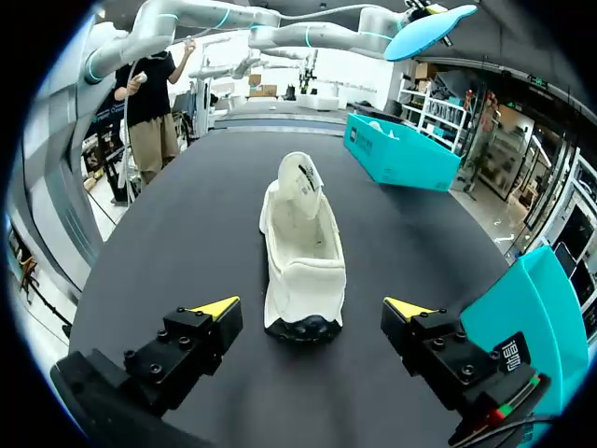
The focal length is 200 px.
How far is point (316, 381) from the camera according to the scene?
16.3 cm

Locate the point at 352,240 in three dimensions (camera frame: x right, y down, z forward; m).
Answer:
(0.067, 0.018, 0.332)

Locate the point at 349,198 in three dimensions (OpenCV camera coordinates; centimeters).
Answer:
(8.1, -7.1, 43.4)

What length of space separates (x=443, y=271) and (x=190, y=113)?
250.1 centimetres

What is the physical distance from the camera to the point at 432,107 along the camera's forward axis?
108.73 inches

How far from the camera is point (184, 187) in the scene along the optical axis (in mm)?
404

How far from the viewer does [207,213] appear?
340mm

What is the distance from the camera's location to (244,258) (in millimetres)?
276

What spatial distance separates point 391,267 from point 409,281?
39mm

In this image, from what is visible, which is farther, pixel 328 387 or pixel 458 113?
pixel 458 113

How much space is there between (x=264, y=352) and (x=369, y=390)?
12.6 cm

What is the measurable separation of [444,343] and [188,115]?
8.321 feet

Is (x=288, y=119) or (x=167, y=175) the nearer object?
(x=167, y=175)

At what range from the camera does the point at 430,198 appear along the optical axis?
501 millimetres

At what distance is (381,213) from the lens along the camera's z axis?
1.328 ft

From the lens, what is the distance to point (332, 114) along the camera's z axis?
60.86 inches

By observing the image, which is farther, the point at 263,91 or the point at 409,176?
the point at 263,91

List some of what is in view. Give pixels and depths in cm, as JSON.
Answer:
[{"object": "shoe", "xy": [301, 252], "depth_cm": 24.4}]
